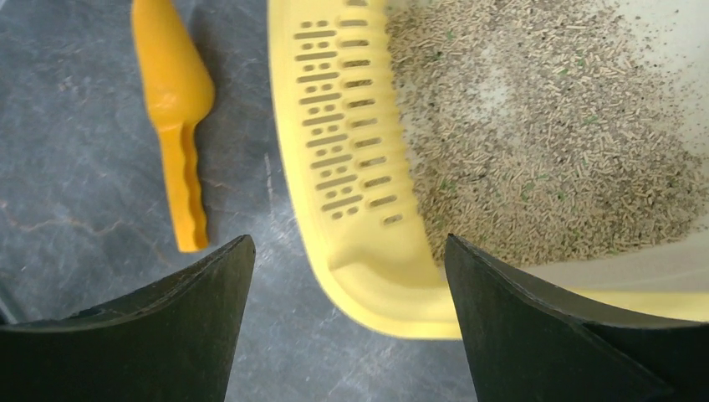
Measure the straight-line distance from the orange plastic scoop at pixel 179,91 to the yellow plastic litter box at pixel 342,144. Around 16.6 cm.
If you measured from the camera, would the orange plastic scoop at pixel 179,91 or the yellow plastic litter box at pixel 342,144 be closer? The yellow plastic litter box.
